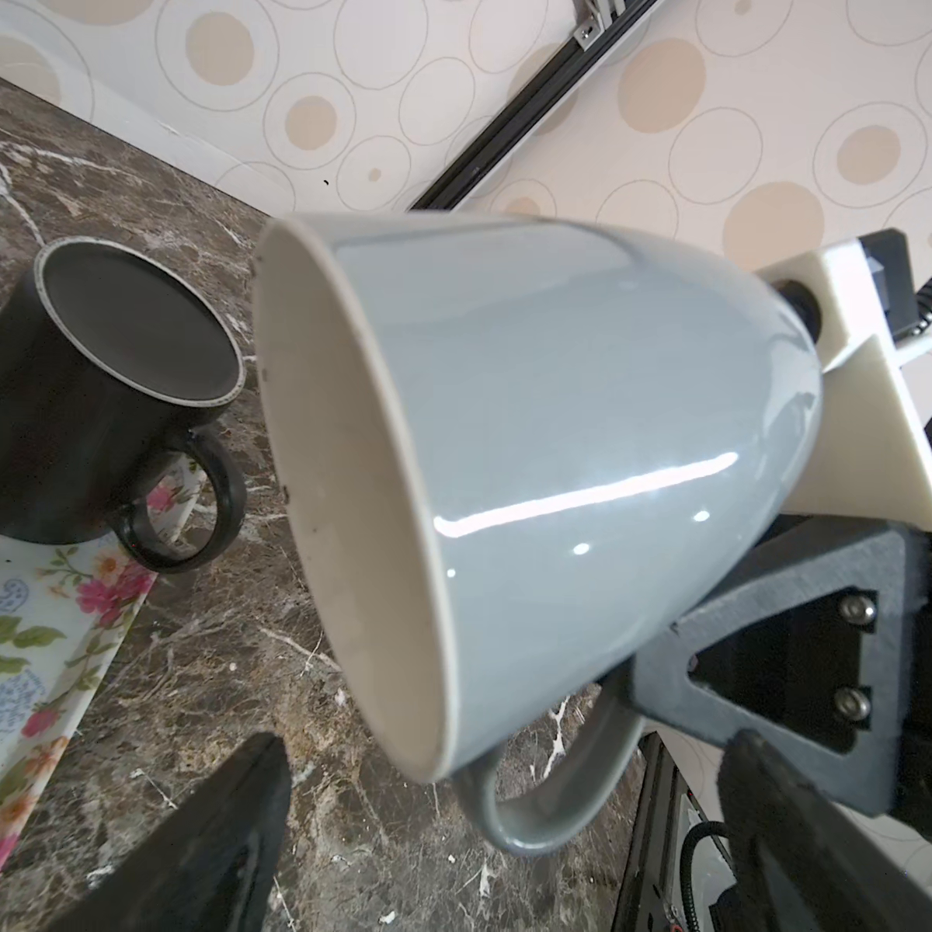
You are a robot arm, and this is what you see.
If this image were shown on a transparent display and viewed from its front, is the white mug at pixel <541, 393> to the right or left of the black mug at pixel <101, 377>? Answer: right
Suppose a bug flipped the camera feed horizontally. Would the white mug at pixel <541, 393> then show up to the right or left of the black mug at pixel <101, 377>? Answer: left
